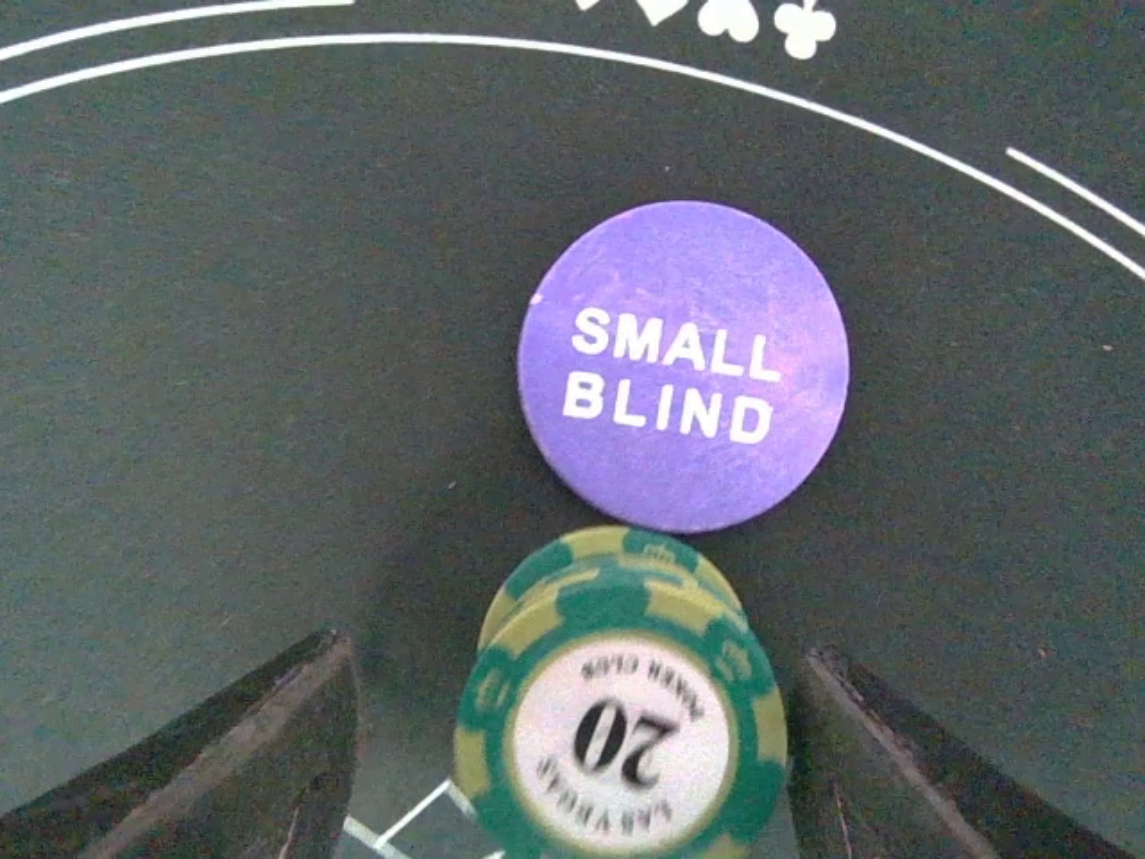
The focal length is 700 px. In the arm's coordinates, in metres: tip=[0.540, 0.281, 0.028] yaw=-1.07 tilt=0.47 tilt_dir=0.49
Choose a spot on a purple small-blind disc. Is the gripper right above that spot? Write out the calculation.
Purple small-blind disc: pixel (684, 365)
Going straight down, the gripper lands at: (581, 676)
Gap right in the image ≈ 0.015 m
Gap up in the image ≈ 0.043 m
Image right, in the arm's axes = (cos(yaw), sin(yaw)) = (cos(-1.07), sin(-1.07)) = (0.480, -0.877)
Image up, in the arm's axes = (-sin(yaw), cos(yaw)) = (0.877, 0.480)
Move = gap right × image right + gap up × image up = 0.015 × (0.480, -0.877) + 0.043 × (0.877, 0.480) = (0.045, 0.007) m
Target = tip + move = (0.540, 0.281) + (0.045, 0.007) = (0.585, 0.288) m
Distance to move = √(0.045² + 0.007²) = 0.046 m
Lined up (within 0.02 m)? 0.046 ≥ 0.02, so no
